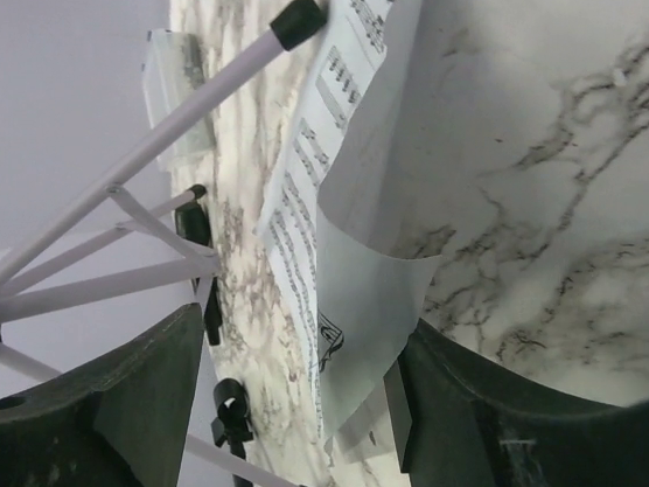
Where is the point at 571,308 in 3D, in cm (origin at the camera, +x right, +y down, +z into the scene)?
(7.5, 2.0, 13.9)

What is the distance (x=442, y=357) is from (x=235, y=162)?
0.391 meters

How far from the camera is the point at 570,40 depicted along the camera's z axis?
0.124 meters

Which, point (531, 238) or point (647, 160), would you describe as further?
point (531, 238)

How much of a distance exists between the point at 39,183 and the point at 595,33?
92.1cm

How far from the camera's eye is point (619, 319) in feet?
0.415

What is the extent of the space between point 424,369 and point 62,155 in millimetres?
854

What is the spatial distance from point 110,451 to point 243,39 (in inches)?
13.49

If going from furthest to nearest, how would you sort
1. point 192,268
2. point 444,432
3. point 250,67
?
point 192,268, point 250,67, point 444,432

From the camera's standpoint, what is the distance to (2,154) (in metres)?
0.729

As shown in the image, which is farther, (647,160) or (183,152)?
(183,152)

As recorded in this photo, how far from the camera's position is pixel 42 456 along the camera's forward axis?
0.060 meters

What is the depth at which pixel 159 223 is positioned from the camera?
315 mm

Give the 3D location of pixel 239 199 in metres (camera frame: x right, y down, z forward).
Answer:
(-0.086, -0.045, 0.463)

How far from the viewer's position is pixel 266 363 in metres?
0.505

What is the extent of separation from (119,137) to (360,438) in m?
0.699

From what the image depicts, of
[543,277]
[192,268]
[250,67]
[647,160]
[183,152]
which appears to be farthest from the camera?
[183,152]

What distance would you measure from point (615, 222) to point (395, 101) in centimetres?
10.1

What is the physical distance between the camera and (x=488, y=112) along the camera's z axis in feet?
0.503

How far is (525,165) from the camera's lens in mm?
144

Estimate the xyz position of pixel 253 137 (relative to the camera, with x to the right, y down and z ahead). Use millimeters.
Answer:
(-59, -89, 383)

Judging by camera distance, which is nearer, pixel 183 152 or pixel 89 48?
pixel 183 152

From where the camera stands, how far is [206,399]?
922mm
